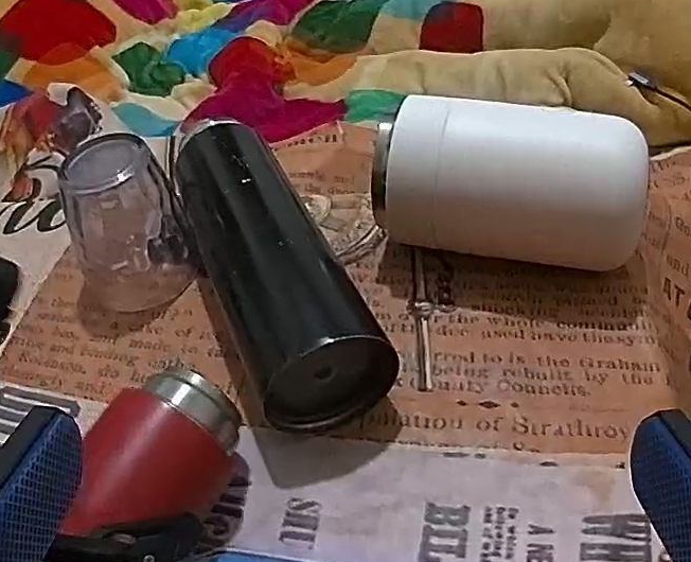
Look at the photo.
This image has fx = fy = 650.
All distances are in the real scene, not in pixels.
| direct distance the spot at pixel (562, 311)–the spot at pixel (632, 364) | 0.048 m |
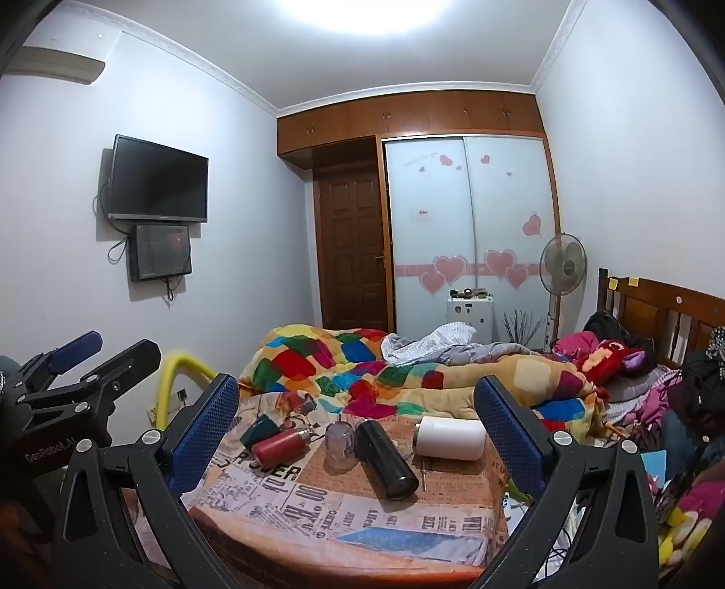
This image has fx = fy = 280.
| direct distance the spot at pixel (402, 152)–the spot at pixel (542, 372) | 2.147 m |
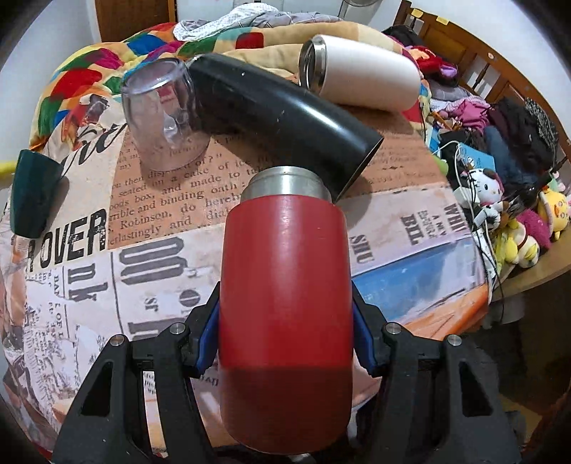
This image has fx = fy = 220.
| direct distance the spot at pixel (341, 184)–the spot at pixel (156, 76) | 0.156 m |
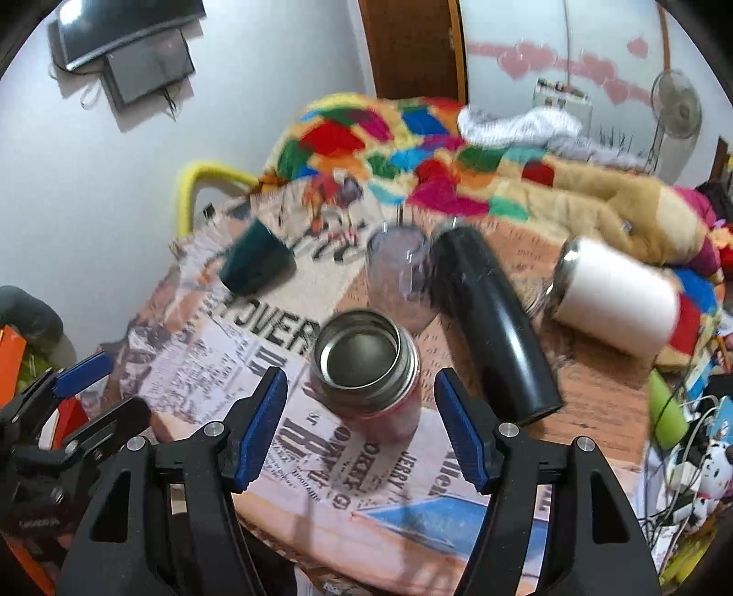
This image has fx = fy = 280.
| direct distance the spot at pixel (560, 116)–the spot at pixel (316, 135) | 0.806 m |
